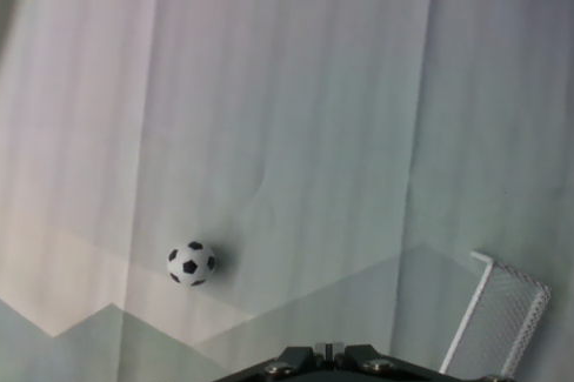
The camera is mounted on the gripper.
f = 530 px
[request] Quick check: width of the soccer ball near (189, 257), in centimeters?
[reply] 3.5
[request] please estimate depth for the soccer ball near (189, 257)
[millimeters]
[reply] 395
